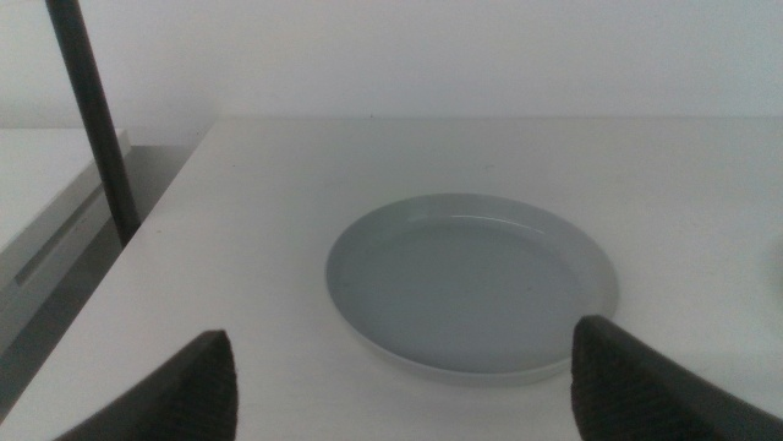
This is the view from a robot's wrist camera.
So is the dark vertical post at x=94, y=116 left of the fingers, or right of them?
left
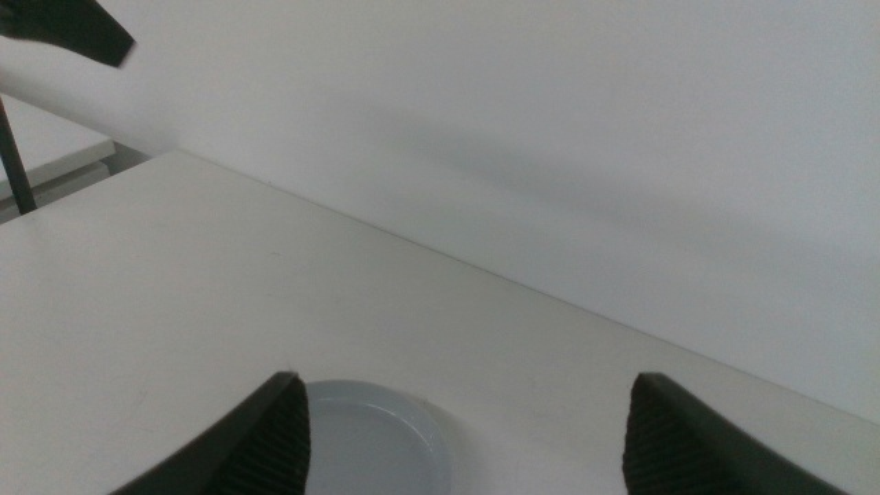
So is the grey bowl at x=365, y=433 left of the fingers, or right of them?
left
